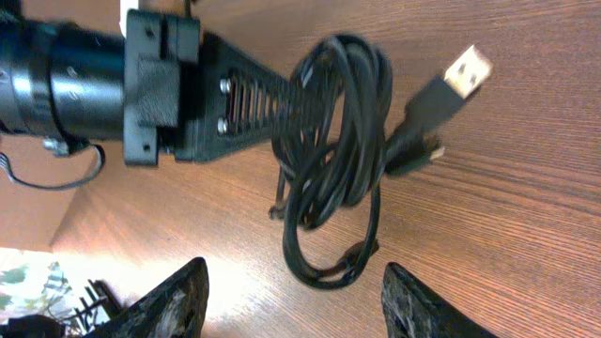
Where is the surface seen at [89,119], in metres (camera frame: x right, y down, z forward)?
(-0.095, -0.022, 0.138)

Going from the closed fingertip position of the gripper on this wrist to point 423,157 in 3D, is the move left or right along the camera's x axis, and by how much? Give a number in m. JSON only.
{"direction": "right", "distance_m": 0.053}

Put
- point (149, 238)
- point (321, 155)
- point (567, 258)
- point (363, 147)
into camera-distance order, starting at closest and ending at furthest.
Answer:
1. point (363, 147)
2. point (321, 155)
3. point (567, 258)
4. point (149, 238)

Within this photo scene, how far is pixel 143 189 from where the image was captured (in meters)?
0.609

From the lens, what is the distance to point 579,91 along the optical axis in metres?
0.239

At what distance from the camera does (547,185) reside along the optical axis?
0.753ft

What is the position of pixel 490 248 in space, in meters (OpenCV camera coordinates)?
(0.151, 0.063, 0.237)

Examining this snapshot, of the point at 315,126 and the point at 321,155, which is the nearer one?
the point at 321,155

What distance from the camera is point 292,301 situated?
322 mm

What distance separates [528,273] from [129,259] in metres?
0.581

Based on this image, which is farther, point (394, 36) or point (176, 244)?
point (176, 244)

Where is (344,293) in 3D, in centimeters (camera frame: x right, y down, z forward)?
(4.4, 12.1, 29.2)

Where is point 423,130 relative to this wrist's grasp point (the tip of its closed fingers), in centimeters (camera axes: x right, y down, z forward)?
(5.0, -5.0, 2.5)

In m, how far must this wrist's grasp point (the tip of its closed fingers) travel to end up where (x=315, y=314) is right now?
0.236

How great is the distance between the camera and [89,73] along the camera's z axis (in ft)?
0.430

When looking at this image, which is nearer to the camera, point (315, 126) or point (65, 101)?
point (65, 101)

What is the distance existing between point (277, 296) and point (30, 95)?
0.284m

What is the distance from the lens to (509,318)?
21.5 centimetres

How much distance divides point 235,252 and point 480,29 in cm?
37.8

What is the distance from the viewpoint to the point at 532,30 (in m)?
0.278

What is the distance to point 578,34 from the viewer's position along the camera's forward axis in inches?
10.03

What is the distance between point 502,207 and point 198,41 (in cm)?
24.9

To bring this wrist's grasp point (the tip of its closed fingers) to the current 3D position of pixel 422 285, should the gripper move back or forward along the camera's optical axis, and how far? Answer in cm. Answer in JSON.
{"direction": "back", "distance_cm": 1.9}

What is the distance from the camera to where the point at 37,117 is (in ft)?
0.434

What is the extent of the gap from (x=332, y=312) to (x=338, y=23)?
0.382 metres

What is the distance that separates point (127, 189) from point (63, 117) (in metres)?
0.583

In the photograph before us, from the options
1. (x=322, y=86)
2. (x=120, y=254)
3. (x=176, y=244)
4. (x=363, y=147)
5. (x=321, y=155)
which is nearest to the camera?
(x=363, y=147)
